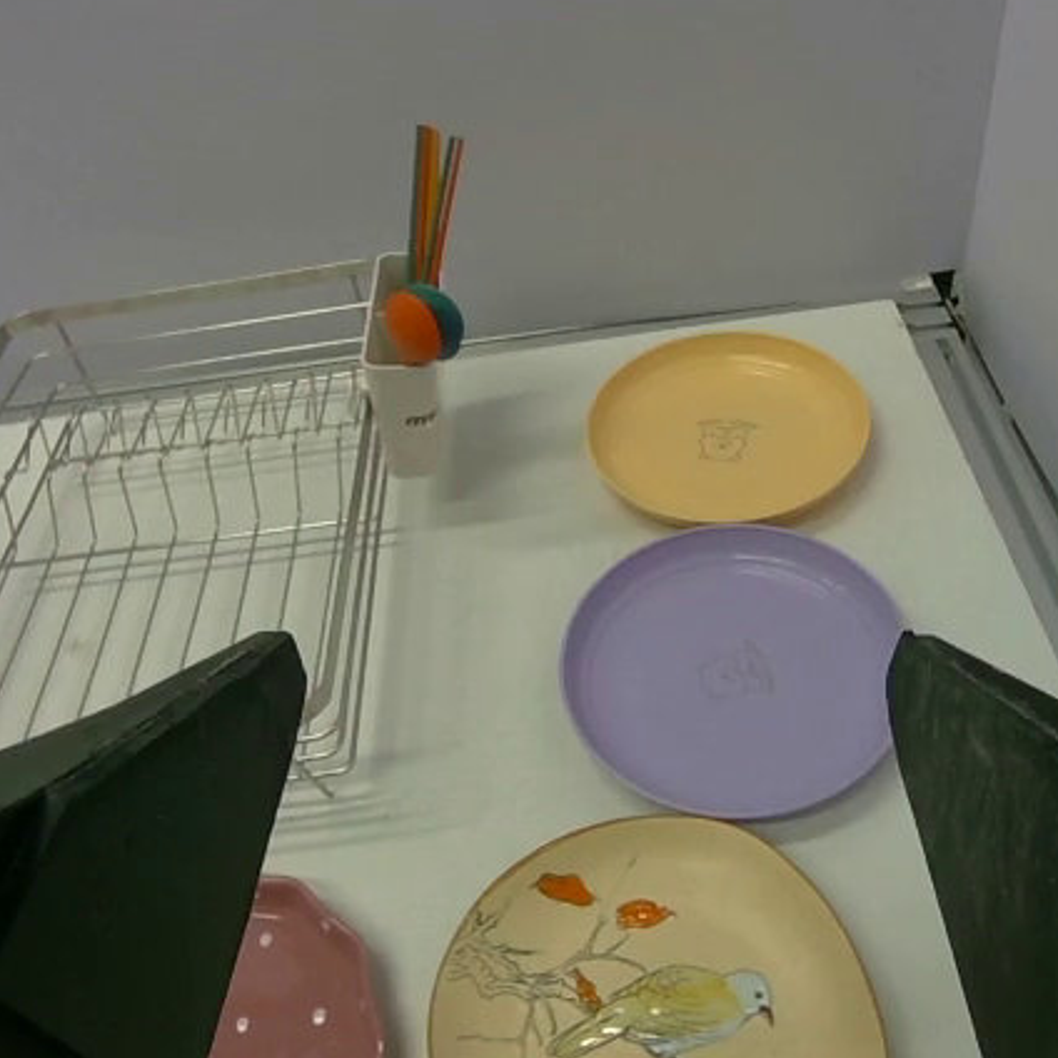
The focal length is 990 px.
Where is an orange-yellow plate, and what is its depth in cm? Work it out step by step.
Pixel: (727, 425)
Edges: (590, 429), (869, 429)
Size in the image = 869 − 590 = 279 px
True size ≈ 19.7 cm
Distance = focal length × true size / size in the image = 990 × 19.7 / 279 = 69.9 cm
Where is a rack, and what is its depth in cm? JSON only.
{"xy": [143, 487], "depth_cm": 76.0}
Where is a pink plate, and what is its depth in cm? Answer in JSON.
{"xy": [300, 1041], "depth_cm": 46.3}
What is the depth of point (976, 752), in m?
0.112
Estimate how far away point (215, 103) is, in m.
0.689
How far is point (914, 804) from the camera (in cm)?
13.6
